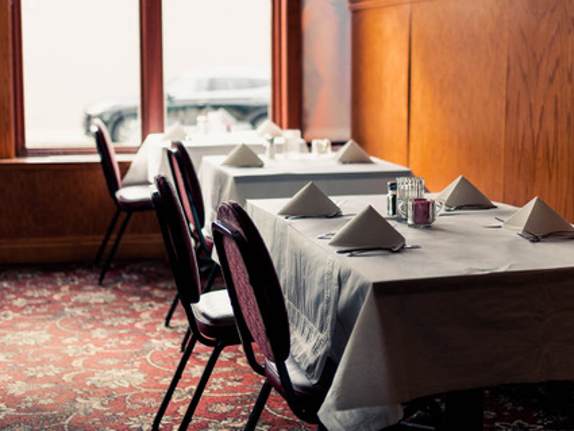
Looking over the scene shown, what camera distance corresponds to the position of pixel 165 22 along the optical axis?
6643mm

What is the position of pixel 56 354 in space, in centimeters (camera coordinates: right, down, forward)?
(-99, 60, 426)

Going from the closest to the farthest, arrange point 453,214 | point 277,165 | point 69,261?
point 453,214 < point 277,165 < point 69,261

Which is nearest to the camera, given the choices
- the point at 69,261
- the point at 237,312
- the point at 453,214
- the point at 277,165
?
the point at 237,312

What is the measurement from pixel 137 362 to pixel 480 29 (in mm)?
2281

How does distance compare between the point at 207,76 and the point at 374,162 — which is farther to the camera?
the point at 207,76

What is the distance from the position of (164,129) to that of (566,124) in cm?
345

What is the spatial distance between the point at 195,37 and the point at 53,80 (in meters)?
1.00

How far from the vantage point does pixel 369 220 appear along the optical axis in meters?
2.63

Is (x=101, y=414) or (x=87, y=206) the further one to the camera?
(x=87, y=206)

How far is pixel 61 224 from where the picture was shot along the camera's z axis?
20.8 feet

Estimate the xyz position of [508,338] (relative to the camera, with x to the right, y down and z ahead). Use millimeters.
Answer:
(548, 305, 2335)

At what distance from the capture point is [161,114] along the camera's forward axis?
6.69 meters

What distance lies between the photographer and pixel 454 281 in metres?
2.27

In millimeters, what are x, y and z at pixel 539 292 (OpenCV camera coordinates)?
(624, 191, 2323)

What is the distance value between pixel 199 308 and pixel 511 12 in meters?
2.19

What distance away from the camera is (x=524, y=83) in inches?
168

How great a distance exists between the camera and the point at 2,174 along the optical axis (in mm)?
6195

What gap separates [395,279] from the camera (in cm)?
224

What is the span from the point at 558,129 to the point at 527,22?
1.77 feet

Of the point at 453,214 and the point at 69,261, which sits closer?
the point at 453,214

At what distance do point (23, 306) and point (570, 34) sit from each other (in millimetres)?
3088

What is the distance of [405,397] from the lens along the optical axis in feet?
7.42
